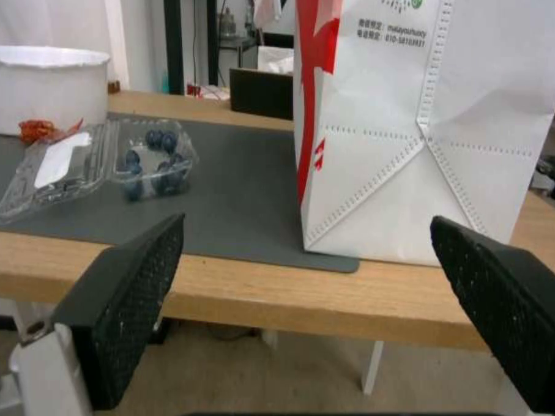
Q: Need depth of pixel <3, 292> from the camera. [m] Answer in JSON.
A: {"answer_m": 0.259}
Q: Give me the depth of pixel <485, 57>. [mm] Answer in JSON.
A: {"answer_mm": 235}
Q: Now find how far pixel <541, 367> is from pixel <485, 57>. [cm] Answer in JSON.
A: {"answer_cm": 22.8}
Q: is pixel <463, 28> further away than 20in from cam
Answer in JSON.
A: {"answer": false}
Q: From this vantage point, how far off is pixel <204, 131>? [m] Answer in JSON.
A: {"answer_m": 0.599}
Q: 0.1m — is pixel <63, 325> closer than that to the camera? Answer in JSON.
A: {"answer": true}
